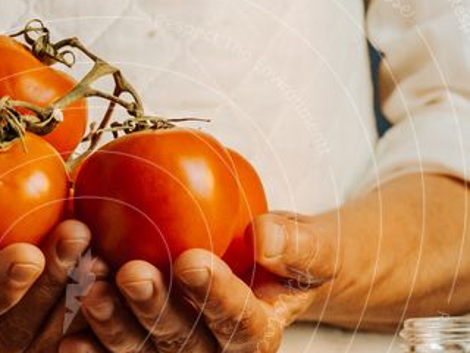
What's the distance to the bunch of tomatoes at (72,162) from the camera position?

approximately 80.3 centimetres

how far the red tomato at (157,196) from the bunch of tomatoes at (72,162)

approximately 5.9 centimetres

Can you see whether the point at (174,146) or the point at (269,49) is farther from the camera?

the point at (269,49)

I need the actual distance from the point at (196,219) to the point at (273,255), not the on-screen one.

approximately 5.4 centimetres

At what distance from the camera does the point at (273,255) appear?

approximately 80.2 centimetres

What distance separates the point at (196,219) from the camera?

approximately 76.5 centimetres

